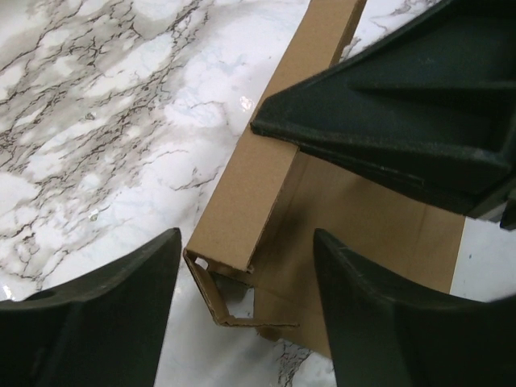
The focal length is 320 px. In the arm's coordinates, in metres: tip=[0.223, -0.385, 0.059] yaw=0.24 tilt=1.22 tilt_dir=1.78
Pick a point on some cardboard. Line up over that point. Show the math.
Cardboard: pixel (276, 193)
Spot straight below the gripper: (246, 237)
Gap right in the image ≈ 0.009 m
Gap up in the image ≈ 0.006 m
Image right, in the arm's axes = (cos(yaw), sin(yaw)) = (cos(0.24), sin(0.24)) = (0.971, 0.238)
Image up, in the arm's axes = (-sin(yaw), cos(yaw)) = (-0.238, 0.971)
Move = gap right × image right + gap up × image up = 0.009 × (0.971, 0.238) + 0.006 × (-0.238, 0.971) = (0.007, 0.008) m
New position = tip + move = (0.223, -0.385) + (0.007, 0.008) = (0.230, -0.377) m
Length of the move = √(0.007² + 0.008²) = 0.011 m
Lined up before the move (within 0.02 m)? 0.011 < 0.02, so yes
